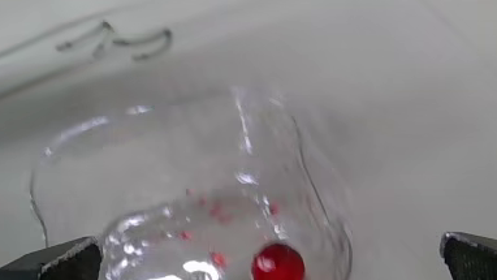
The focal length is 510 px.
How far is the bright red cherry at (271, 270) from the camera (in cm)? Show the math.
Real span ≈ 2.9 cm
Endpoints: (253, 270), (305, 270)
Apparent span = 305 - 253 = 52 px
Depth = focal length * real span / apparent span = 510 * 2.9 / 52 = 28.4 cm
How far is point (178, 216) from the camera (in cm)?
34.0
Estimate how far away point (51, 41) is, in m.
0.469
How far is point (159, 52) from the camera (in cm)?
43.8
